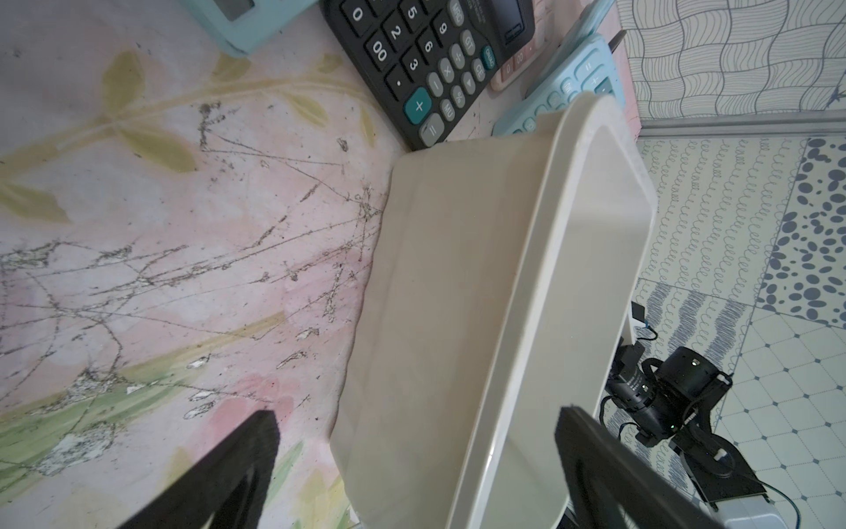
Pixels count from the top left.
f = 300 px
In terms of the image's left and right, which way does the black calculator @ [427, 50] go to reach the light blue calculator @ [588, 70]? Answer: Right
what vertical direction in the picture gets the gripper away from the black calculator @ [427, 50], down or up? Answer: Down
